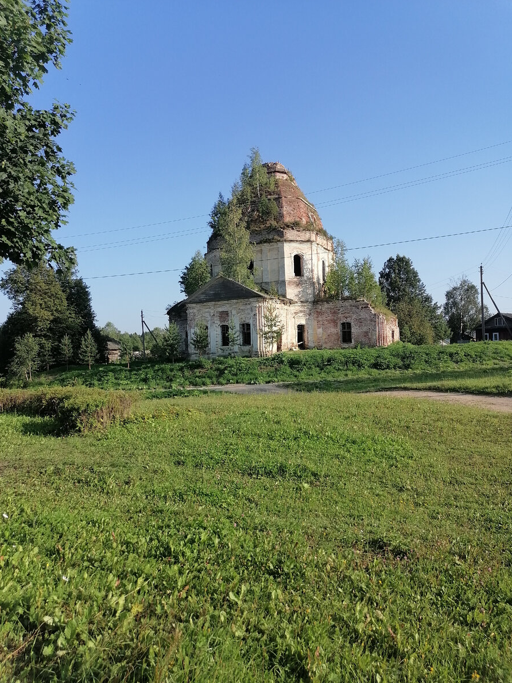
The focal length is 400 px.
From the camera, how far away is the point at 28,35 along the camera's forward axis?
6.78 m

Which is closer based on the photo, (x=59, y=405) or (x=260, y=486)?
(x=260, y=486)

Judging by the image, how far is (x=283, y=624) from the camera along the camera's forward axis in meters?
2.90

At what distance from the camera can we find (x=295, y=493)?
5.73 metres

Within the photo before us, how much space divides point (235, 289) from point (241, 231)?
6394mm

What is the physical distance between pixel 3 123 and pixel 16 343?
31.9m

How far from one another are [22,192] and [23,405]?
7975 mm

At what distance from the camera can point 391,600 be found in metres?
3.35

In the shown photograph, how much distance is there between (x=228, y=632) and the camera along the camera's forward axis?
272cm

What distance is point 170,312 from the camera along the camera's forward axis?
128 ft

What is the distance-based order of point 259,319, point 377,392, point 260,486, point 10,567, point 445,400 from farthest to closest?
1. point 259,319
2. point 377,392
3. point 445,400
4. point 260,486
5. point 10,567

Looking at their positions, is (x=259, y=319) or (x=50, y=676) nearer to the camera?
(x=50, y=676)

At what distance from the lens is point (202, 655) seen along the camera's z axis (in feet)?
7.78

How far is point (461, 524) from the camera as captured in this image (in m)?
4.77

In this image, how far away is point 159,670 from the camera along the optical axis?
2173 mm

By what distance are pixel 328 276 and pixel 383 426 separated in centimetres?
2818

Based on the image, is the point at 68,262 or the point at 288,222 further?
the point at 288,222

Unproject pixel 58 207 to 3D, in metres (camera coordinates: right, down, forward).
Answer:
(-4.09, -2.78, 8.27)

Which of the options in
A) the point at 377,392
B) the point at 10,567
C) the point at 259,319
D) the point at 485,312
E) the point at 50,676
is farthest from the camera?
the point at 485,312

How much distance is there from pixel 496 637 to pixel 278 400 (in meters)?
10.5

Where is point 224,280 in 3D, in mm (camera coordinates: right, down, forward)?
(-2493, -4821, 31294)

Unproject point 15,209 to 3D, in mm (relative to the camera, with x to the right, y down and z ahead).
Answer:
(-4475, -2456, 7433)

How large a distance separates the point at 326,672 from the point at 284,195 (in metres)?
38.0
